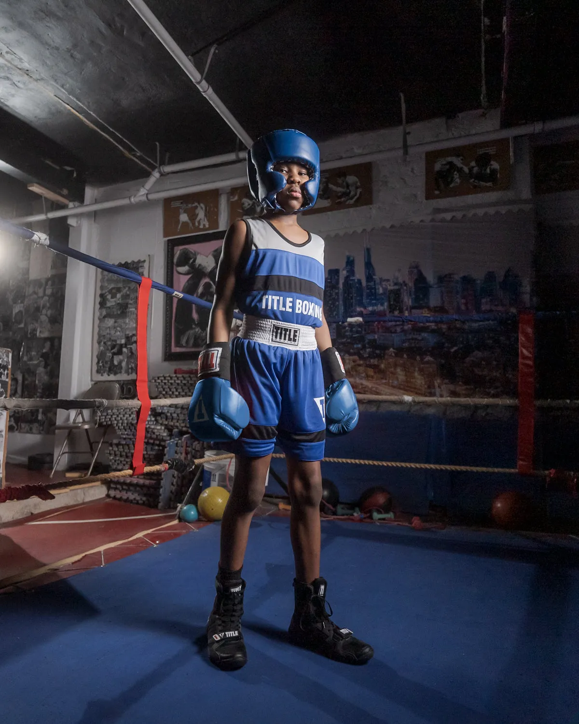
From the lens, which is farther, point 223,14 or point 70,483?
point 223,14

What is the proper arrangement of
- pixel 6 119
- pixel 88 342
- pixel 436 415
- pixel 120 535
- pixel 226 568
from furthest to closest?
pixel 88 342, pixel 6 119, pixel 436 415, pixel 120 535, pixel 226 568

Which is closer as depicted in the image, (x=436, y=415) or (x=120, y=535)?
(x=120, y=535)

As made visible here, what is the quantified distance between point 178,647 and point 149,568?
30.7 inches

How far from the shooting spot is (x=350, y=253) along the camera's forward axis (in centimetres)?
412

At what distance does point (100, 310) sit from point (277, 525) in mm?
3802

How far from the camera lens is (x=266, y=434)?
4.24 ft

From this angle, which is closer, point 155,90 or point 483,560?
point 483,560

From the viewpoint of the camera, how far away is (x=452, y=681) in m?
1.15

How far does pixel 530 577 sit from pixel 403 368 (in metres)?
2.02

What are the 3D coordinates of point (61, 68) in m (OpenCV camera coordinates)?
(-1.91, -2.45, 3.71)

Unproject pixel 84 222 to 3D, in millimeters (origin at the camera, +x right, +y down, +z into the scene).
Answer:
(-2514, -1708, 5461)

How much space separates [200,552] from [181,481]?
5.04 feet

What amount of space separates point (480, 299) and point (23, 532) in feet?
12.0

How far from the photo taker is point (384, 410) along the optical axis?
3605 mm

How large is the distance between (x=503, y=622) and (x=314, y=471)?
856 millimetres

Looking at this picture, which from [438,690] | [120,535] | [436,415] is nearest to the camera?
[438,690]

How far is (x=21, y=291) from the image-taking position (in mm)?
5953

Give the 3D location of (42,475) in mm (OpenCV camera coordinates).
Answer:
(-2604, 1194, 4695)

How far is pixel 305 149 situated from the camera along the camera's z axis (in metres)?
1.38

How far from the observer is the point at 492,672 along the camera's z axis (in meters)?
1.20

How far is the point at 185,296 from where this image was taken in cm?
235

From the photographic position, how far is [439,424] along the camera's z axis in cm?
339
